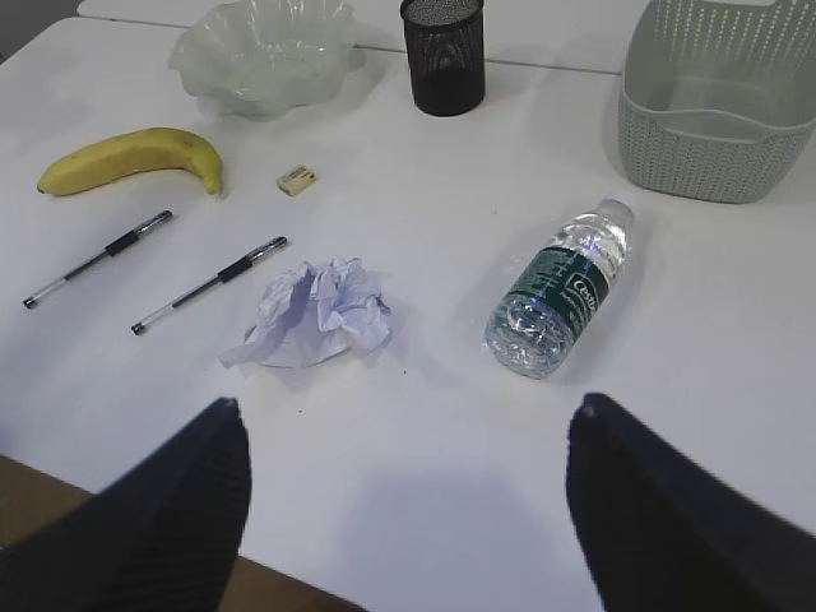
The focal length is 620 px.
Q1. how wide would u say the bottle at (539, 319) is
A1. 5.6 cm

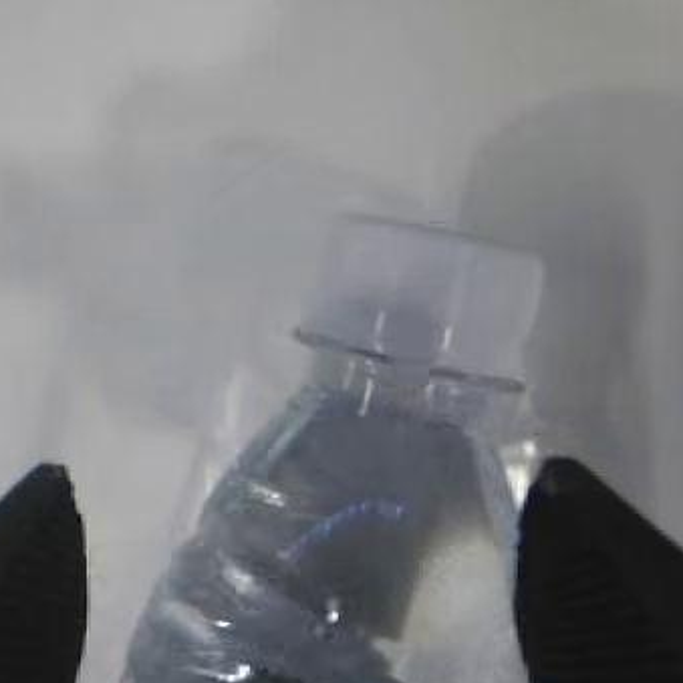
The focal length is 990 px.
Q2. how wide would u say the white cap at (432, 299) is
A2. 2.3 cm

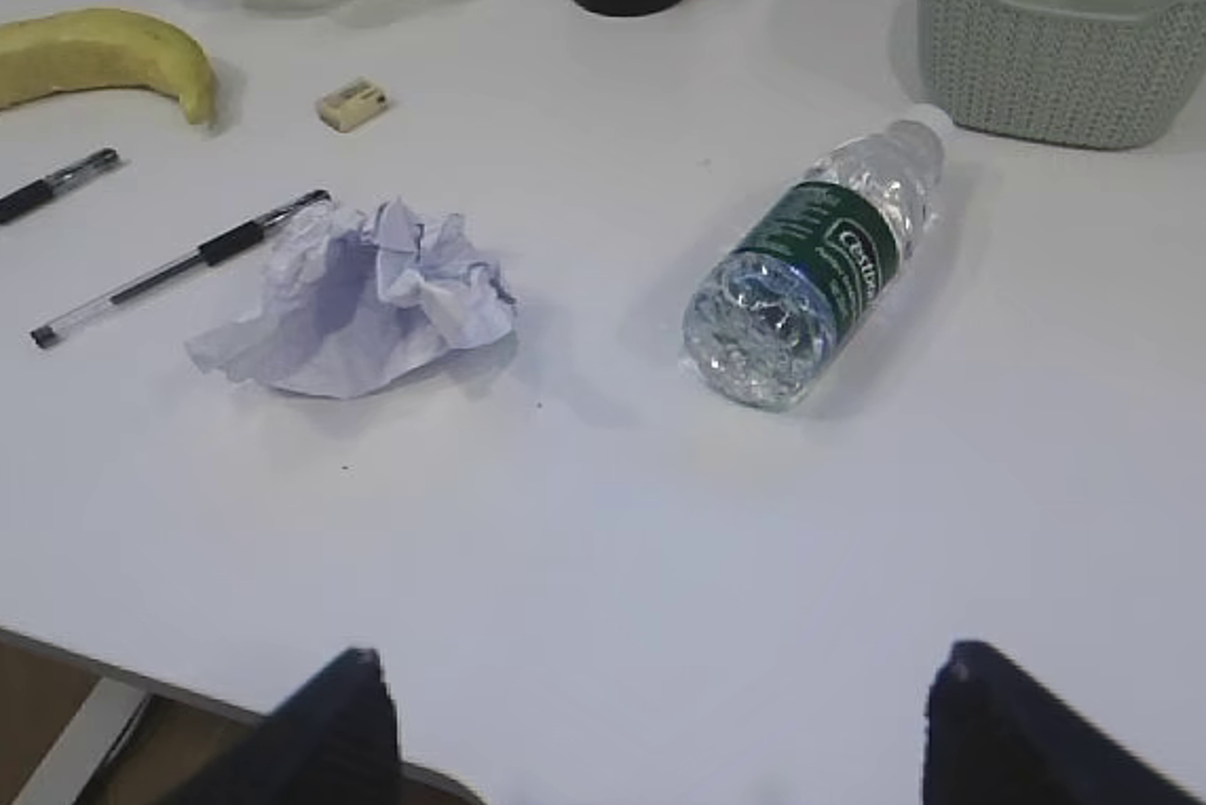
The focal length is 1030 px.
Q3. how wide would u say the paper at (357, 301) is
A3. 8.2 cm

